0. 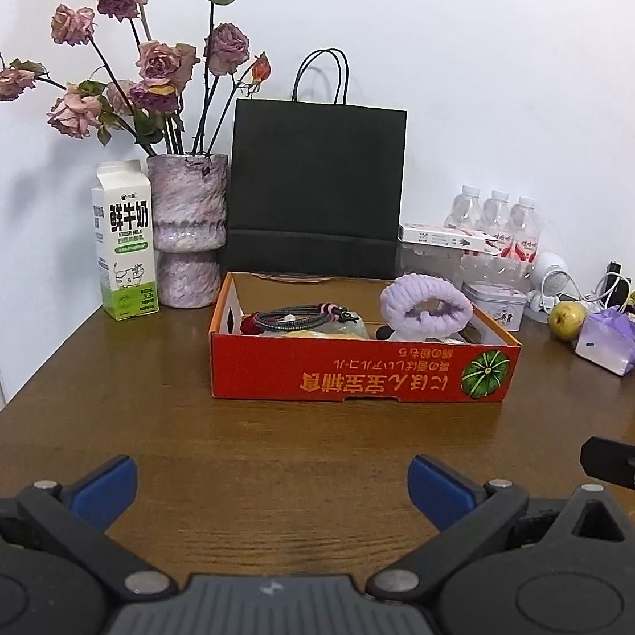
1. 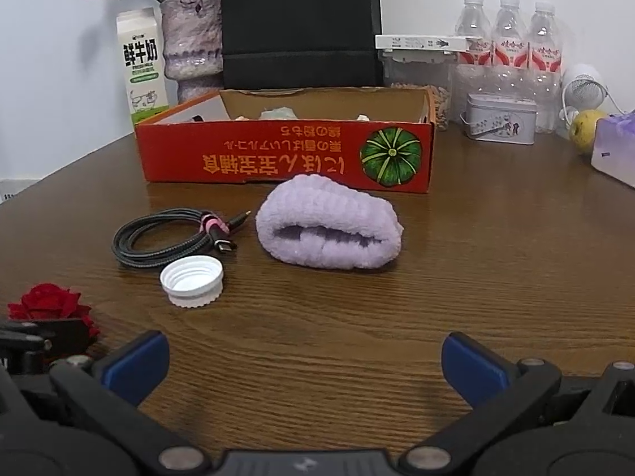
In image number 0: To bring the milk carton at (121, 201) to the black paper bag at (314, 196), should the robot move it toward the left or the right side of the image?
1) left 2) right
2
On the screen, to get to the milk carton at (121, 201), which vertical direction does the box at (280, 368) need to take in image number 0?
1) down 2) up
2
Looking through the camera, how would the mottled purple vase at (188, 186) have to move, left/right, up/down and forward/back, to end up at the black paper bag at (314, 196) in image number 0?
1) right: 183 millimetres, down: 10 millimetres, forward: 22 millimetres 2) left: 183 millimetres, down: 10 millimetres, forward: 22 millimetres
1
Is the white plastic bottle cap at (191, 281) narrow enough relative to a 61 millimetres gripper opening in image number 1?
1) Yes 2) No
1
